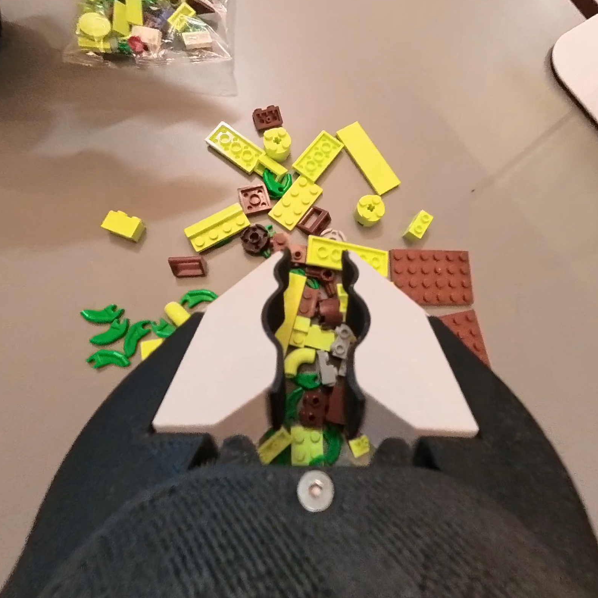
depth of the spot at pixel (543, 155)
~19.1cm
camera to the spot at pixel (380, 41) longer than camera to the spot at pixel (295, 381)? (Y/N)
Y
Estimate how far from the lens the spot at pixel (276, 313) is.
~10.4cm
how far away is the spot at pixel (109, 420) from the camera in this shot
~6.8cm
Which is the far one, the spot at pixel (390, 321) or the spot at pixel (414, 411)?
the spot at pixel (390, 321)
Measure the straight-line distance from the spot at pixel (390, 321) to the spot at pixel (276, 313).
~3.8cm
